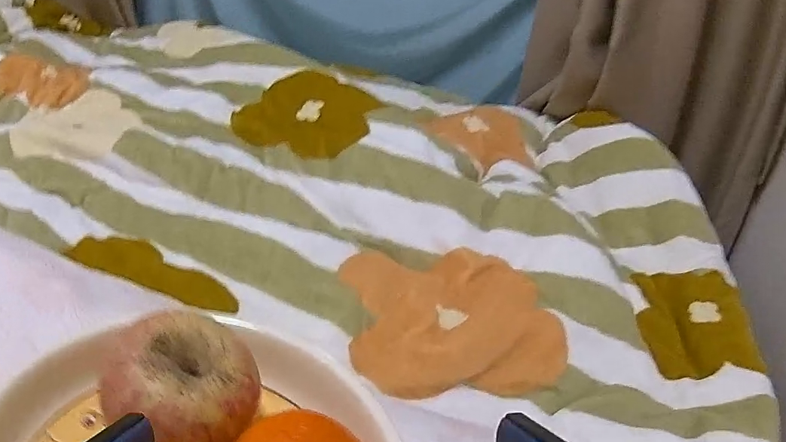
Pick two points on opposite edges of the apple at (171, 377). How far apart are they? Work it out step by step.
True span ≈ 6.7 cm
Edges: (122, 326), (234, 441)
Span in pixels = √((234 − 122)² + (441 − 326)²) = 161 px
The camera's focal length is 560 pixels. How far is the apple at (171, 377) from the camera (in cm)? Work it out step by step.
Depth = focal length × true span ÷ span in pixels = 560 × 6.7 ÷ 161 = 23.3 cm
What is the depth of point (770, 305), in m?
0.858
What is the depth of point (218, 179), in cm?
78.2
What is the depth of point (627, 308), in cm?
62.5
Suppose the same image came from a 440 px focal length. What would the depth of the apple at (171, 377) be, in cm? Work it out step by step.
Depth = focal length × true span ÷ span in pixels = 440 × 6.7 ÷ 161 = 18.3 cm
